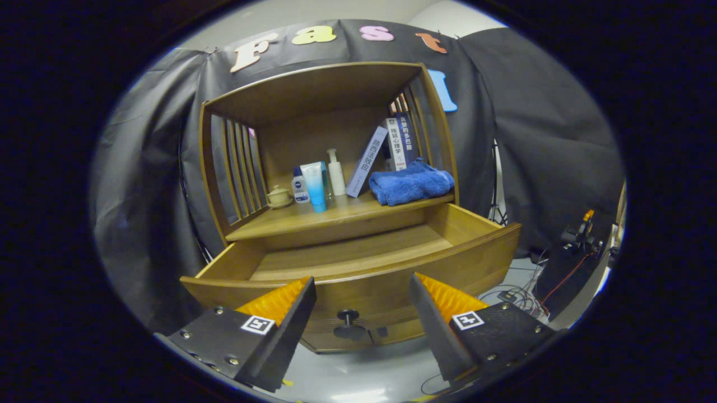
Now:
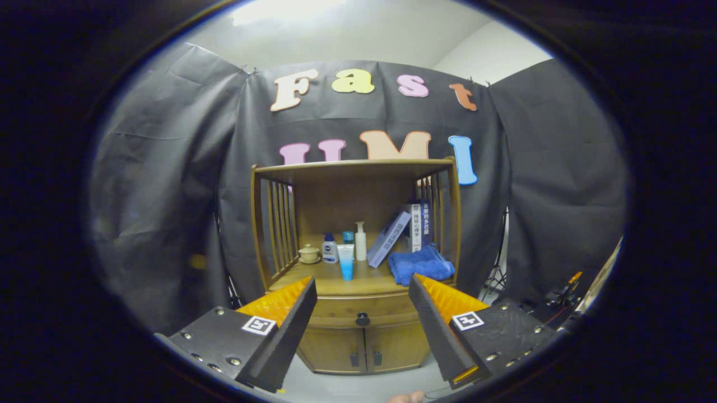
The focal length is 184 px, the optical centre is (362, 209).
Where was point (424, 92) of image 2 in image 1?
[389, 37]
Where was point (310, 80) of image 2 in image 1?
[270, 42]
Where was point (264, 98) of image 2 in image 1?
[224, 65]
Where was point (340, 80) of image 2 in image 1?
[301, 36]
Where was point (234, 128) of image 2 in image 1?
[195, 95]
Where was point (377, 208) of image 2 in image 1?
[350, 137]
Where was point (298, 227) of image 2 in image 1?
[265, 171]
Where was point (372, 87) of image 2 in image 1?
[333, 36]
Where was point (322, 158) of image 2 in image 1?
hidden
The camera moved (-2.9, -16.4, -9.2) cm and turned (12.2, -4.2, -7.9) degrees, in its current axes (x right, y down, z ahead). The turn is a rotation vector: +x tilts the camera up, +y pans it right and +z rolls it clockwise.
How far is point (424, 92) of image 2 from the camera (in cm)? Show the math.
Match in image 1: (389, 37)
Lens distortion: too large to triangulate
Estimated depth ≈ 84.8 cm
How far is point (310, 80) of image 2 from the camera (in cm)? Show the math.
Match in image 1: (270, 42)
Lens distortion: too large to triangulate
Estimated depth ≈ 76.2 cm
